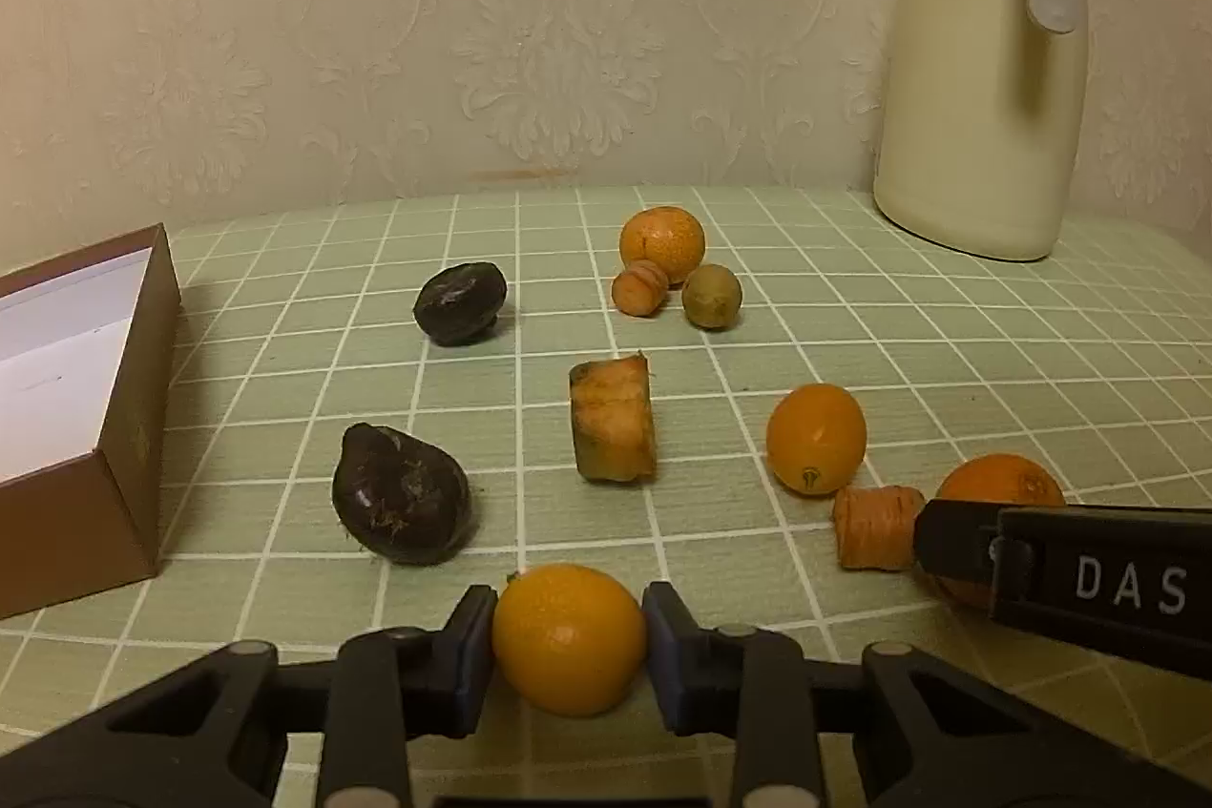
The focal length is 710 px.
Where is the cream thermos jug located with respect to the camera? Answer as x, y, z in cm, with axes x right, y up, z forward.
Answer:
(22.1, 21.0, 29.3)
Give the 3D coordinates of the cut orange chunk relative to the camera origin, in cm, with the axis convention x right, y up, z forward.
Answer:
(0.9, 0.3, 19.4)
What are the coordinates, in cm, of the mandarin in a camera-centered frame with axes x right, y up, z forward?
Answer:
(3.7, 8.4, 29.9)
